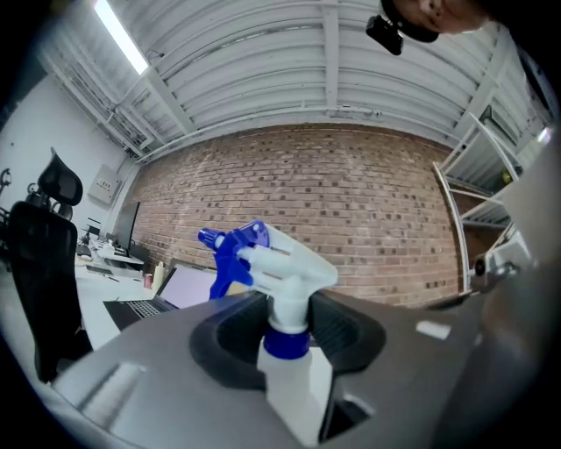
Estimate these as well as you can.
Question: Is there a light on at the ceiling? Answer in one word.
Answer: Yes

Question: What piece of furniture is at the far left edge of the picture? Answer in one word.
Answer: Chair

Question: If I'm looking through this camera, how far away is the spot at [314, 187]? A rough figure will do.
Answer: 89 centimetres

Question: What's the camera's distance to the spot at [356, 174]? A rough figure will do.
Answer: 87 centimetres

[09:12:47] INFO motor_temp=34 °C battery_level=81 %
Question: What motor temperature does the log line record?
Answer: The log line records a motor temperature of 34 °C.

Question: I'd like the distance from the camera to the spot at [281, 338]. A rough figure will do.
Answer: 8 centimetres

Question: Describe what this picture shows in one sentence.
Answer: A gripper holds a white and blue spray bottle in a room with a brick wall, a white metal ceiling, and a desk with a laptop on the left.

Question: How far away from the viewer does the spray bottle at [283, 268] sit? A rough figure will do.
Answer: 9 centimetres

